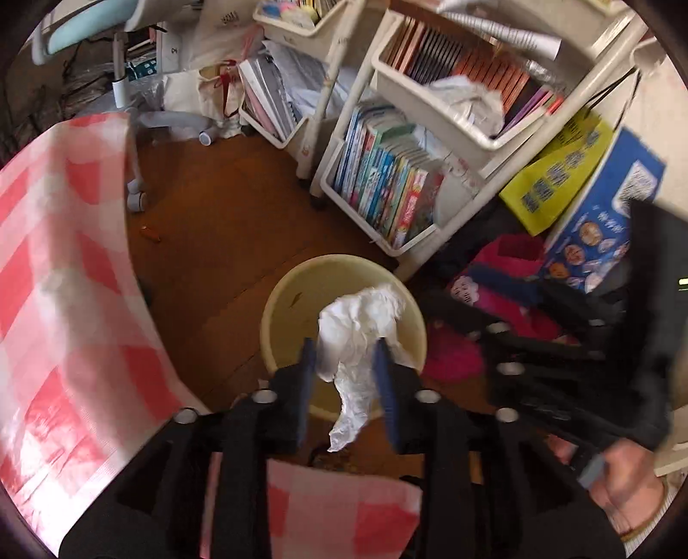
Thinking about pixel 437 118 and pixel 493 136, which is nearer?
pixel 493 136

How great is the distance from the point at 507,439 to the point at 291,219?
0.673 meters

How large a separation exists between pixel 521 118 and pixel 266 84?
59.2cm

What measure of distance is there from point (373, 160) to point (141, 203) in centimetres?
58.6

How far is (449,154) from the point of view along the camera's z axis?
578 millimetres

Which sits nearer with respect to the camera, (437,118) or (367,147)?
(437,118)

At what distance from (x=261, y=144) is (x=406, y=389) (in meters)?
0.874

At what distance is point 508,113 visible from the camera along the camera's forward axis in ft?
0.938

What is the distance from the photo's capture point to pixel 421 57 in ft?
1.073

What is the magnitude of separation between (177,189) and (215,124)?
265 millimetres

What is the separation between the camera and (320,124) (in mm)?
551

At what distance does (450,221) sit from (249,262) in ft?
1.429

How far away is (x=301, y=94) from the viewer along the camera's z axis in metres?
0.539

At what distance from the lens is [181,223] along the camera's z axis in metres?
0.560

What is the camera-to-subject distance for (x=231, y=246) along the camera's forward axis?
1.914ft

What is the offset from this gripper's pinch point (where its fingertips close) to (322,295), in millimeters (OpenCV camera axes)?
(-27, -13, 243)

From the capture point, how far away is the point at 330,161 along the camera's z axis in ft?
1.803

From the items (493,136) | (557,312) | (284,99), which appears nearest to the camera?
(557,312)

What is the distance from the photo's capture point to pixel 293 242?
643 mm

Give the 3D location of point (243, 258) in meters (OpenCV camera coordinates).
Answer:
(-0.229, -0.050, 0.582)

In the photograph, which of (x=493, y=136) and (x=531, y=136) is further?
(x=493, y=136)

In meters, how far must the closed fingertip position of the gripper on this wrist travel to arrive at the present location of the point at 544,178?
0.310

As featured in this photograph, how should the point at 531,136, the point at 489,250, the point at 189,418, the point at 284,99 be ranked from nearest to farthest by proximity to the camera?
1. the point at 189,418
2. the point at 531,136
3. the point at 489,250
4. the point at 284,99

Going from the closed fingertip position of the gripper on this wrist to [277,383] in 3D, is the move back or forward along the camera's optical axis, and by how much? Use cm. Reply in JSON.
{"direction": "back", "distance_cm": 4.4}

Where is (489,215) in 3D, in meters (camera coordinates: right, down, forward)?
(0.340, -0.148, 0.530)

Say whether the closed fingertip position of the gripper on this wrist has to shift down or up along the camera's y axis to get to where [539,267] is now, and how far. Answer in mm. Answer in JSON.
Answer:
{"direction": "up", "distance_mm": 52}

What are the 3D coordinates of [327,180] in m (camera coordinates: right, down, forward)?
(-0.036, -0.235, 0.597)
